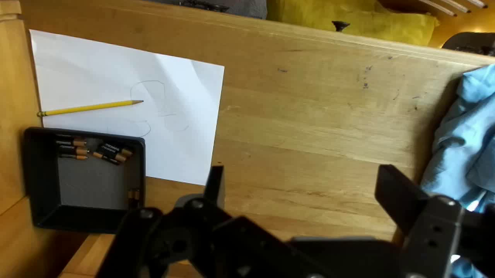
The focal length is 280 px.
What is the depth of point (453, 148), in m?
0.450
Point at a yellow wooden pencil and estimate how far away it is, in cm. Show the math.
Location: (89, 108)
Endpoints: (37, 114), (143, 101)
Apparent size = sqrt((143 - 37)**2 + (114 - 101)**2) = 107 px
True size ~ 17.7 cm
Depth = focal length * true size / apparent size = 280 * 17.7 / 107 = 46.3 cm
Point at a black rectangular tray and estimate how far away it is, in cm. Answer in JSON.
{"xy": [87, 217], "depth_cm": 53.0}
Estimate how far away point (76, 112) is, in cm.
47.1
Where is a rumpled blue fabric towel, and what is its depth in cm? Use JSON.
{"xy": [456, 162], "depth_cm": 46.7}
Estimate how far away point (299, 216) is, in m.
0.555
